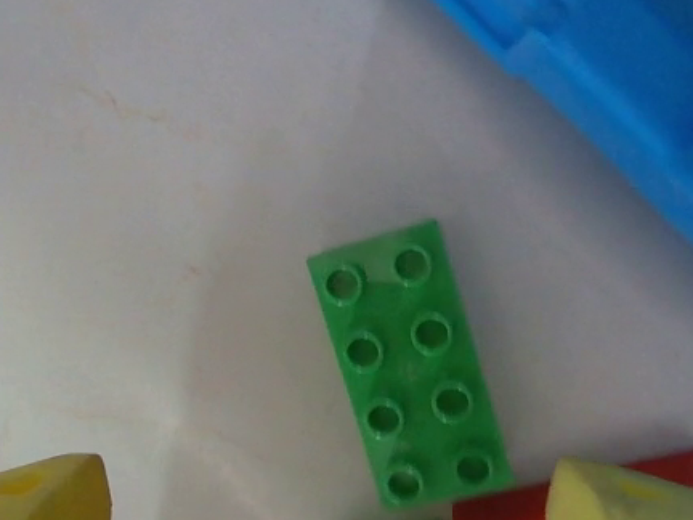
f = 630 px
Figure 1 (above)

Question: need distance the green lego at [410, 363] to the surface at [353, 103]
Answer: I'd say 7cm.

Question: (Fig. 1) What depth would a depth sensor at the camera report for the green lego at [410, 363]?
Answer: Somewhere near 14cm.

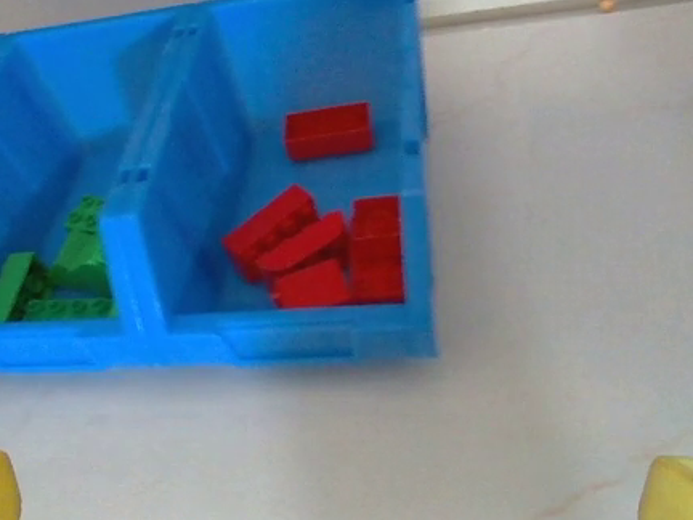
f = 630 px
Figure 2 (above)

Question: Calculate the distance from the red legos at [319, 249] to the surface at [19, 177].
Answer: They're about 24cm apart.

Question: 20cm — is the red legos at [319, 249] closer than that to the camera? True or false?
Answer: False

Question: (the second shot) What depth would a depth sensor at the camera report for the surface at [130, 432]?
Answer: Roughly 36cm from the viewpoint.

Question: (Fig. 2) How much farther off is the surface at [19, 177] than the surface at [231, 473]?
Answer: Approximately 11cm.

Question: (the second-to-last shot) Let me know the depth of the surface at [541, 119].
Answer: Maybe 15cm.

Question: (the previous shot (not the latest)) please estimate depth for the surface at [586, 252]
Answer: Roughly 16cm.

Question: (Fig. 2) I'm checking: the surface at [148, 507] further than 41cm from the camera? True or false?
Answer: False

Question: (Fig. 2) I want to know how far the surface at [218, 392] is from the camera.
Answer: 37cm or so.

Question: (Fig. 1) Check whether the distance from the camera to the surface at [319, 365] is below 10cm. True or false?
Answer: False

